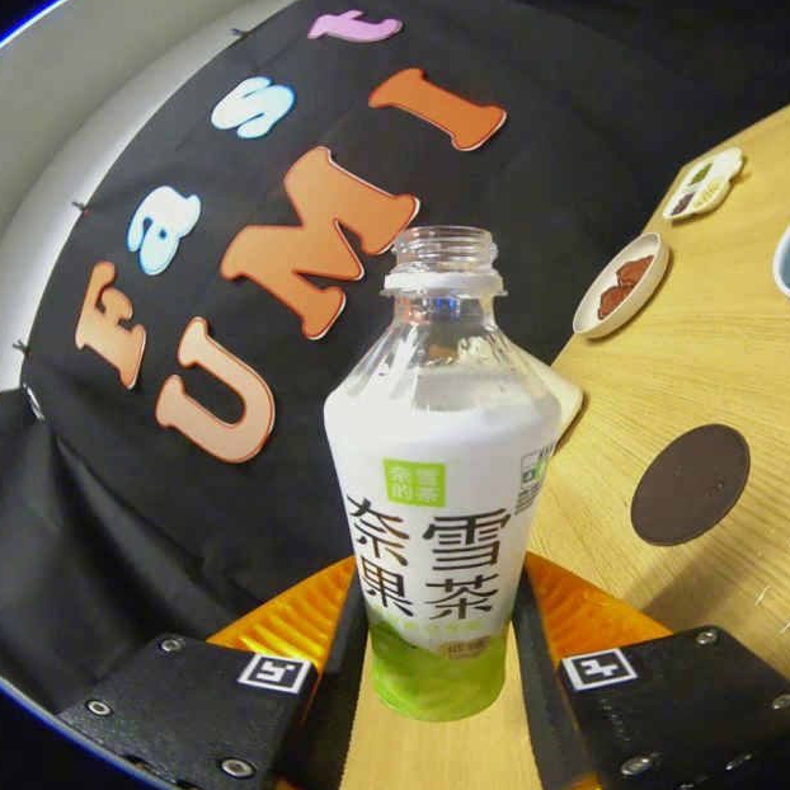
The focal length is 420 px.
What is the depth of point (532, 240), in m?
0.691
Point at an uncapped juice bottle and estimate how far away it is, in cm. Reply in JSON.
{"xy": [443, 452], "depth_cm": 8.4}
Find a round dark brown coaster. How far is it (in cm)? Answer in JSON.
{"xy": [689, 484], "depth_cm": 25.0}
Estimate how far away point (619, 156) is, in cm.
65.3
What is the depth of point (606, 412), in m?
0.427
